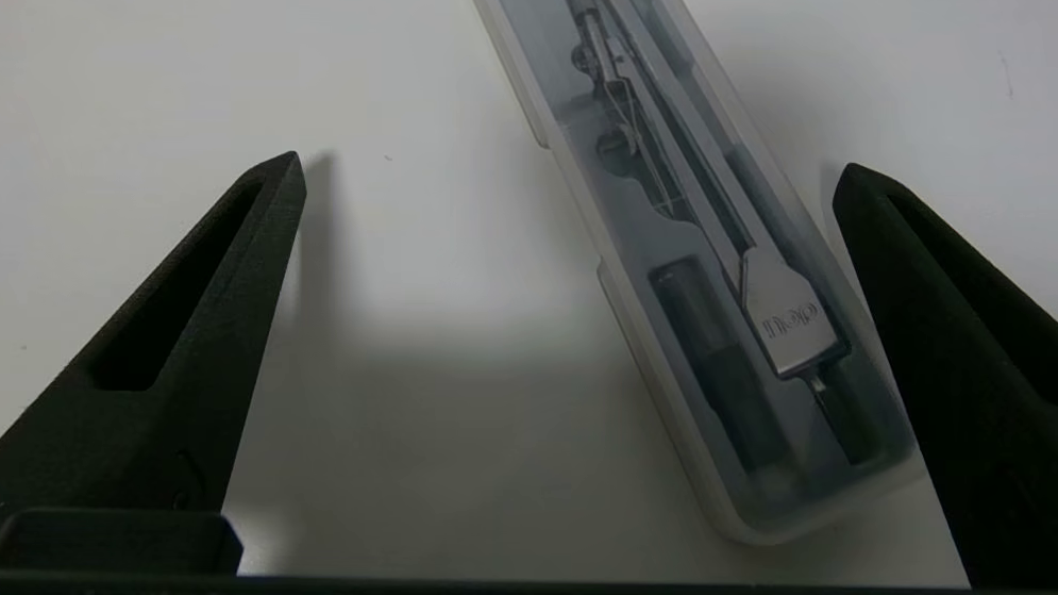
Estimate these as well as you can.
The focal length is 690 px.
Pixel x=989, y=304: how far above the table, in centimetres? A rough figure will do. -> It's 5 cm up.
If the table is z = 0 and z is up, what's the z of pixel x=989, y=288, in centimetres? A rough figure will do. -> It's 5 cm up.
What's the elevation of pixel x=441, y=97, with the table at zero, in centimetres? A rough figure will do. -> It's 0 cm up.
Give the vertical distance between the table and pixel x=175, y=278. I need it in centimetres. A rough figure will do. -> Its height is 4 cm.
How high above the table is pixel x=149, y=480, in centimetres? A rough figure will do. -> It's 6 cm up.
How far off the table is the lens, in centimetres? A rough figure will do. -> It's 13 cm up.
